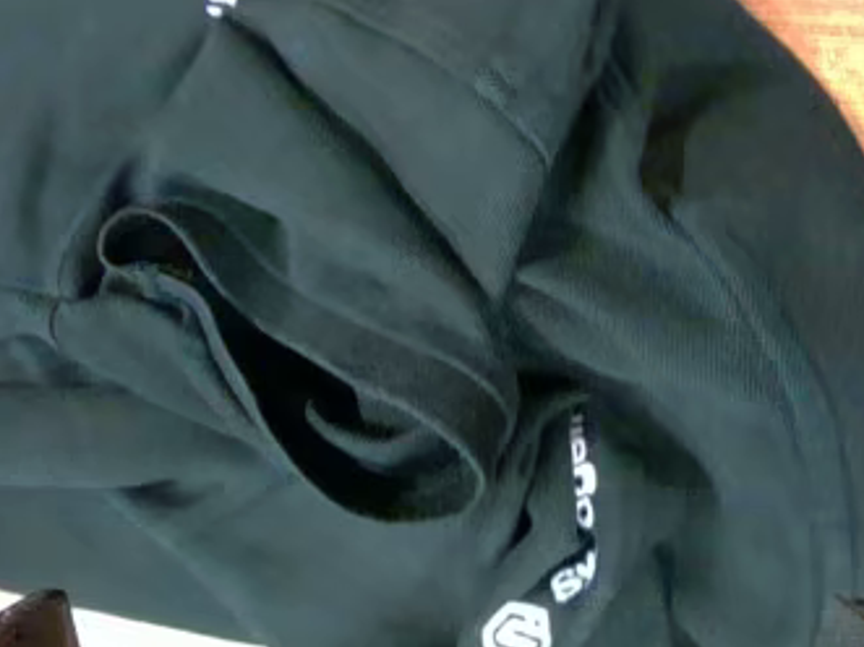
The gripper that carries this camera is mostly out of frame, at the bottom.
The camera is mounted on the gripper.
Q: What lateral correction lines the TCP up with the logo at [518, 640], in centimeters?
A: It comes to 1 centimeter to the right.
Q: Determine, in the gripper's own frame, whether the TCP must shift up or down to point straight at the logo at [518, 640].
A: Go down.
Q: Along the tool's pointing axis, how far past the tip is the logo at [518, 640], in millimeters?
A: Estimated 72 millimeters.
